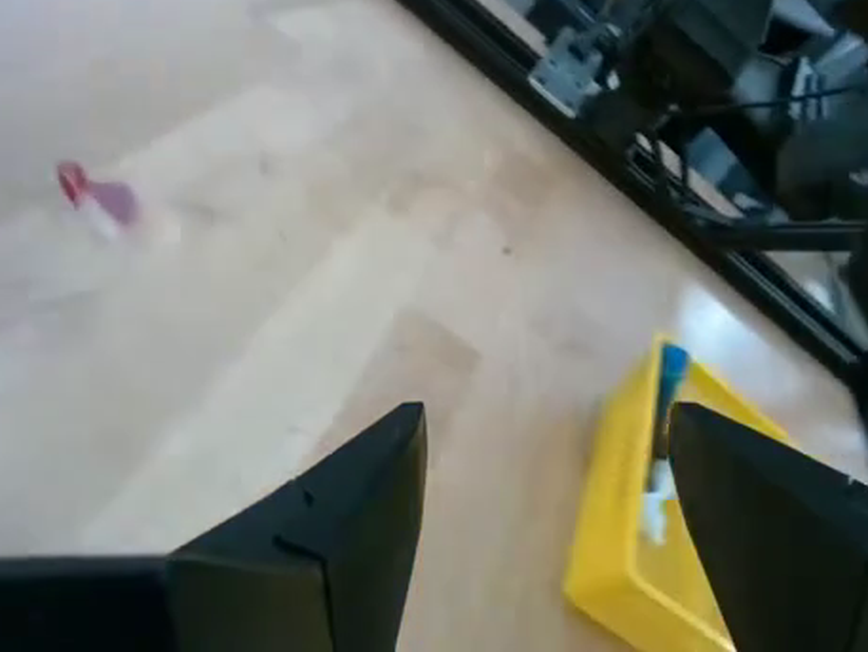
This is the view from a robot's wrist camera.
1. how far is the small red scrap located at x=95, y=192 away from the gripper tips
23.4 centimeters
